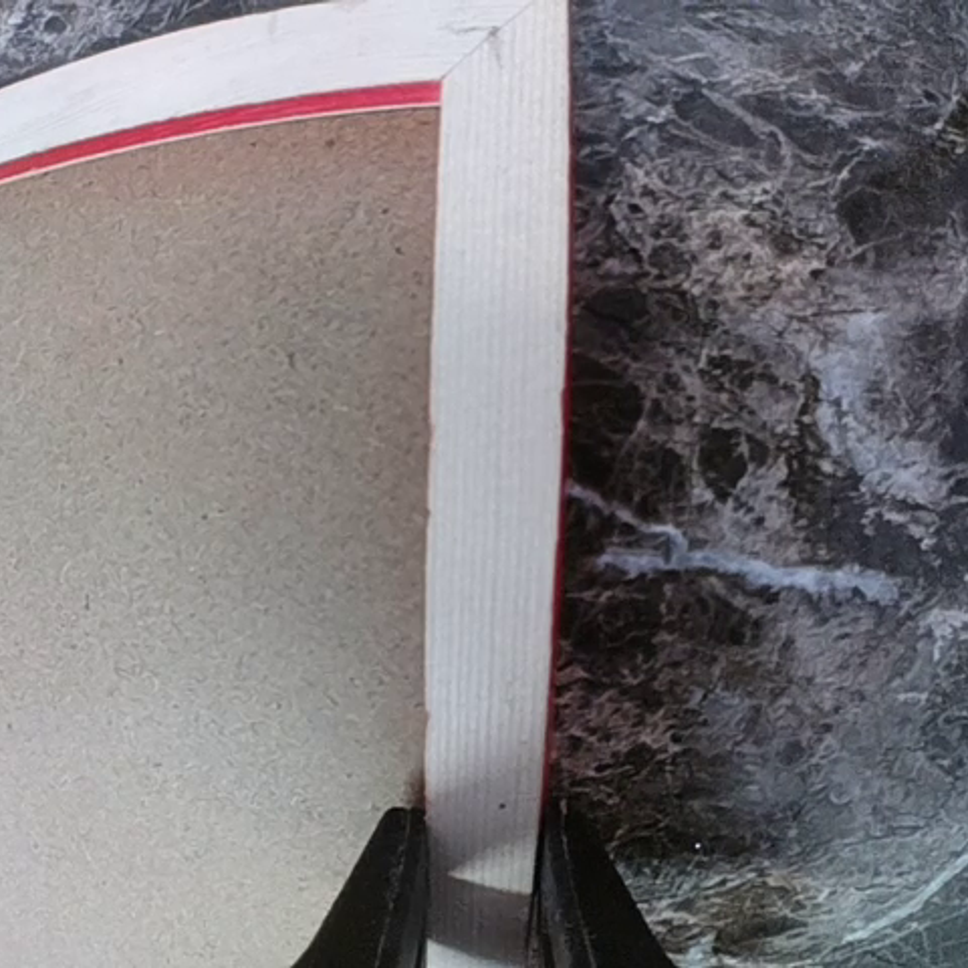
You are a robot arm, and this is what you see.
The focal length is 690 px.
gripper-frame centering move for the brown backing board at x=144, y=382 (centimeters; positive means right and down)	-5.5, -5.8
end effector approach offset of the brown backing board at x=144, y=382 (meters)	0.036
